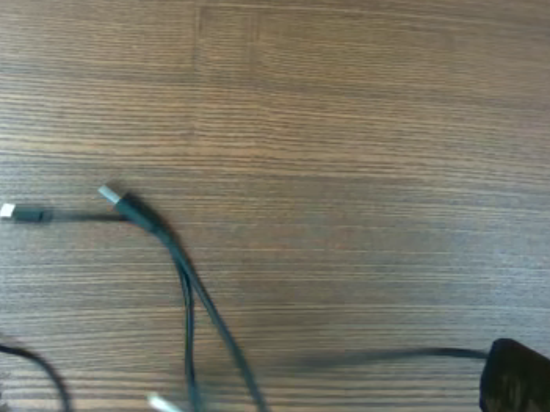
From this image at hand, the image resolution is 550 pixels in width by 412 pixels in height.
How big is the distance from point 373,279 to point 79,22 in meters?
0.239

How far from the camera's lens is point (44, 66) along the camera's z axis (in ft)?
0.939

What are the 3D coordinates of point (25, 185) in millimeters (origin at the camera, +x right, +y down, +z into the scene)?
(-143, -12, 282)

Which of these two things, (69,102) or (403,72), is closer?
(69,102)

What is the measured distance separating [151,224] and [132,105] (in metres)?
0.072

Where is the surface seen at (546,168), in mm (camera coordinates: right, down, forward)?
(185, -26, 356)

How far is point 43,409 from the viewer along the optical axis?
0.915 feet

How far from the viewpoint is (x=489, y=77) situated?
34.9 centimetres

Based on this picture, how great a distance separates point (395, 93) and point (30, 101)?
0.743ft

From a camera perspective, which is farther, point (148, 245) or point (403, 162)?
point (403, 162)

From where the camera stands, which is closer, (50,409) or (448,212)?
(50,409)

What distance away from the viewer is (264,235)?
0.311m

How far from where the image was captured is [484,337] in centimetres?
34.0

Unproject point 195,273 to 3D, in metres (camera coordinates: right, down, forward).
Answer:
(-0.048, 0.040, 0.300)

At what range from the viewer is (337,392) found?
31.7cm

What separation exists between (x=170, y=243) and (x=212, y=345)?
0.065 meters

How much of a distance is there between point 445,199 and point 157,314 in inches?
7.73

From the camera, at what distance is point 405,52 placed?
33.7 centimetres

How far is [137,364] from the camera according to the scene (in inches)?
11.46

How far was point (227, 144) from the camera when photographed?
0.308 metres

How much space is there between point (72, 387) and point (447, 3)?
33.8 centimetres
